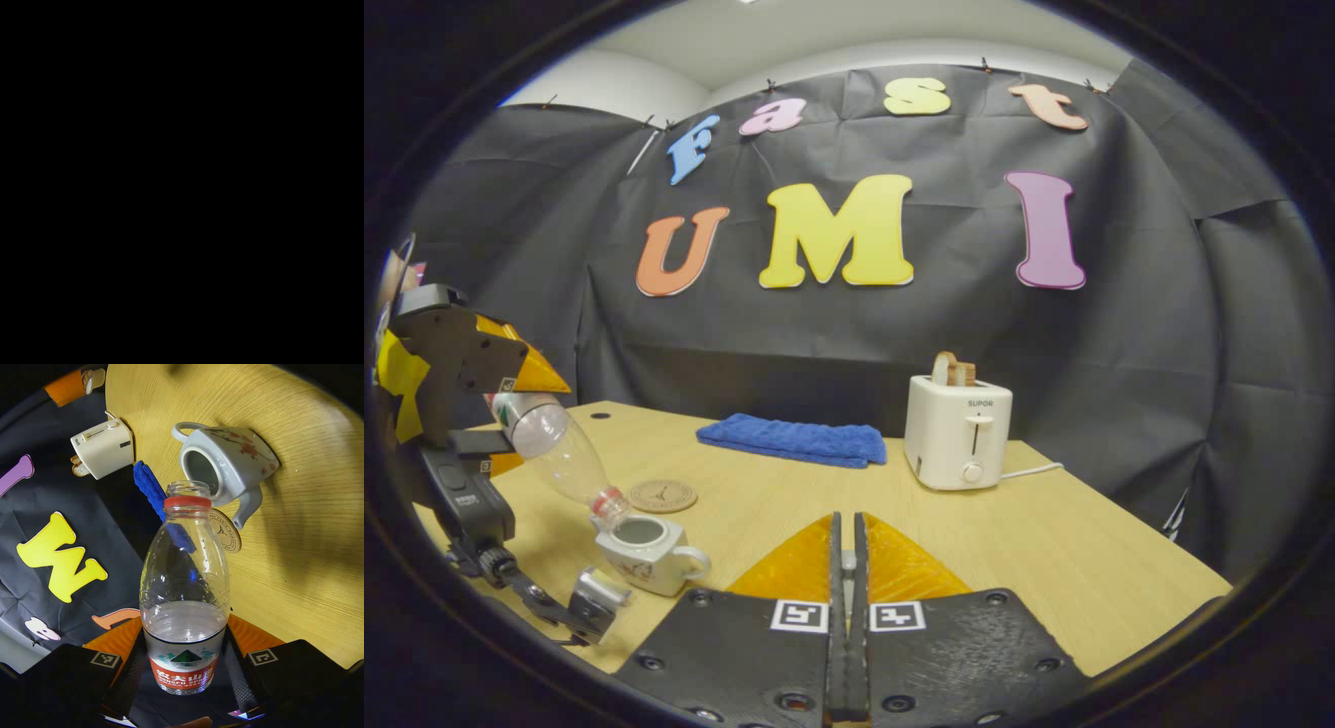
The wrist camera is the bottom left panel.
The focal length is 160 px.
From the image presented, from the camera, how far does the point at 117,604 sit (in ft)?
1.941

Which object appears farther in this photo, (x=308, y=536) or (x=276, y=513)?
(x=276, y=513)

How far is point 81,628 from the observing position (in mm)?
582

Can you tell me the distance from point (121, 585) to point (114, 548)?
16.7 cm

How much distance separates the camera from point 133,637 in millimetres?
87

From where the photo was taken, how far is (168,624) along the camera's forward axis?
0.252 ft

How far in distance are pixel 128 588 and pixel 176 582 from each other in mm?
573

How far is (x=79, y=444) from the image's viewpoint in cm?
24.9

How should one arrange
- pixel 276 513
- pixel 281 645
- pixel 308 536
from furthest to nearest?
1. pixel 276 513
2. pixel 308 536
3. pixel 281 645

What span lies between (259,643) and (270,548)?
17.0cm

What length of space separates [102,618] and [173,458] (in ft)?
2.377

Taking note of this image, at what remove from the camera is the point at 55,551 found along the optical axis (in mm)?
471

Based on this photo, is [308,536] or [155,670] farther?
[308,536]

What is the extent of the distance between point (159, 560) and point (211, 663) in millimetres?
89

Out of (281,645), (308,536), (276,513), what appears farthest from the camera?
(276,513)

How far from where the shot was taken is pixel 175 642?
2.93 inches

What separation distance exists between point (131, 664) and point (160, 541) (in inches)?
3.14

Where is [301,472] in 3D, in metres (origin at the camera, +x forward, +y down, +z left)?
(0.097, -0.073, -0.103)

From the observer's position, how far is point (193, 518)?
0.084 metres

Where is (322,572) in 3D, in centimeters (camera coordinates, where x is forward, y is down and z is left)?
(13.3, 3.3, -16.4)

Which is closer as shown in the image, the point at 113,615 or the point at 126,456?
the point at 126,456

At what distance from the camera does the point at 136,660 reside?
69 millimetres

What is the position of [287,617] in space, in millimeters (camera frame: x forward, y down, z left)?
(262, 174, -225)
